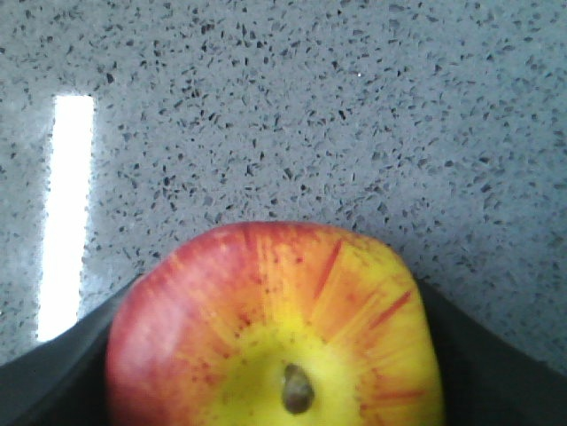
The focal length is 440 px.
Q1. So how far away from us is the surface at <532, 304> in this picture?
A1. 0.143 m.

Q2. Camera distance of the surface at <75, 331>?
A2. 0.086 m from the camera.

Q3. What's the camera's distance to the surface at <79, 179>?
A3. 0.153 m, roughly.

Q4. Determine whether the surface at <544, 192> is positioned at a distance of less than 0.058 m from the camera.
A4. nope

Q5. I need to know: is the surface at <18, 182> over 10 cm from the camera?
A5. yep

